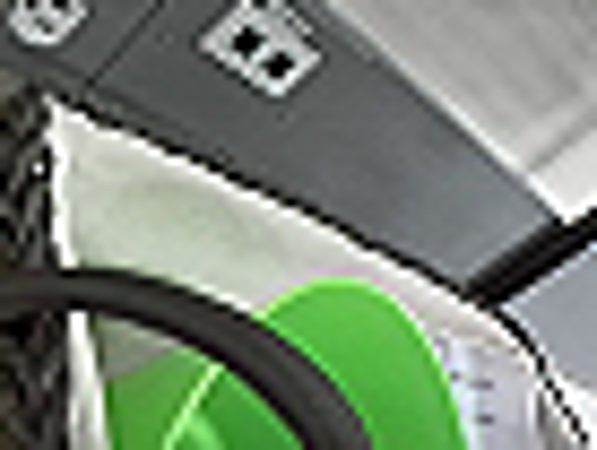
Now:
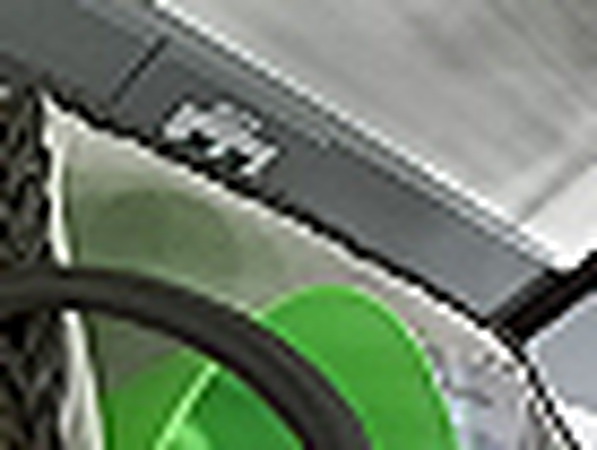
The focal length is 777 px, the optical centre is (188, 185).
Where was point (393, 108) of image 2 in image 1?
[426, 38]
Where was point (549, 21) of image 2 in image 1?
out of view
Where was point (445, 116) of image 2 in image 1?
[473, 53]
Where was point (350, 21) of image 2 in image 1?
out of view
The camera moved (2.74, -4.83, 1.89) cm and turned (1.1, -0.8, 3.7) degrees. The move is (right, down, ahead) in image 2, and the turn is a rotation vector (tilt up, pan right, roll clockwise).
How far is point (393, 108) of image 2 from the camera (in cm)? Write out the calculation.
Same point in image 1: (426, 38)
Lens distortion: small
Without the rotation = (426, 38) rotated by (-1.1, 0.8, -3.7) degrees = (427, 37)
Parallax in y = 37 - 108 = -71 px
Pixels from centre = 37 - 185 = -148 px
Depth = (focal length * move down - pixels from centre * move ahead) / parallax = (777 * (-4.83) - (-148) * 1.89) / (-71) = (-3752.91 - (-279.72)) / (-71) = -3473.19 / (-71) = 48.9 cm
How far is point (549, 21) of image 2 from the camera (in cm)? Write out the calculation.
Same point in image 1: out of view, so can't triangulate
Depth by eye: about 48.5 cm
